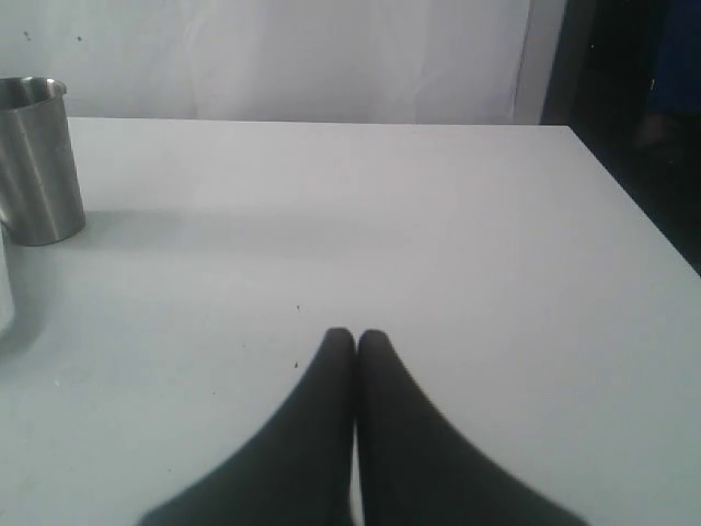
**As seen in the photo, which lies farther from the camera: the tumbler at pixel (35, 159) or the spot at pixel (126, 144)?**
The spot at pixel (126, 144)

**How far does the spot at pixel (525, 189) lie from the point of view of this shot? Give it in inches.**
22.6 inches

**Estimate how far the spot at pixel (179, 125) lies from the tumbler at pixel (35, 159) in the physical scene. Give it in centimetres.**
30.0 centimetres

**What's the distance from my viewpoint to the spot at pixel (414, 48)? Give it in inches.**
26.8 inches

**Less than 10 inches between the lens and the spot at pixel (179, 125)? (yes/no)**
No

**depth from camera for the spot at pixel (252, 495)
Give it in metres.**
0.060 metres

